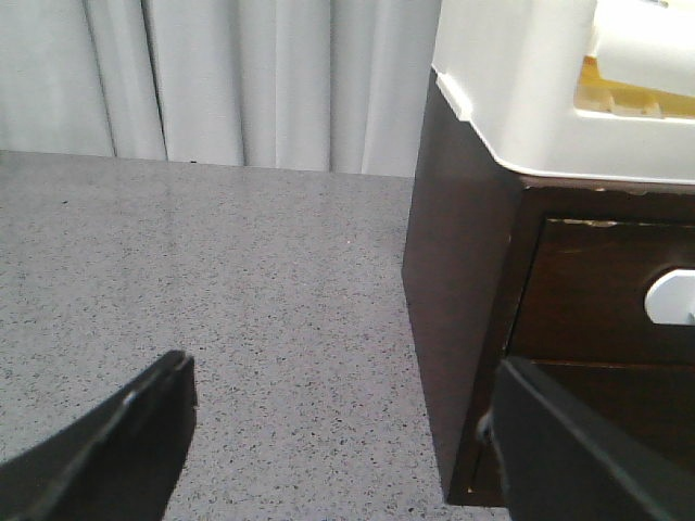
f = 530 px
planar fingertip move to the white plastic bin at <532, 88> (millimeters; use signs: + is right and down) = [77, -52]
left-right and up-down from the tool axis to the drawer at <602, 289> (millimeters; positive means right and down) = [119, 37]
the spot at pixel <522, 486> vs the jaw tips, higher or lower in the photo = lower
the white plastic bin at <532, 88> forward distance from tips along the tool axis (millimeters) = 128
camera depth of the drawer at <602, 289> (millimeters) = 248
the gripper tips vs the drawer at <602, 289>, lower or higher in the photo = lower
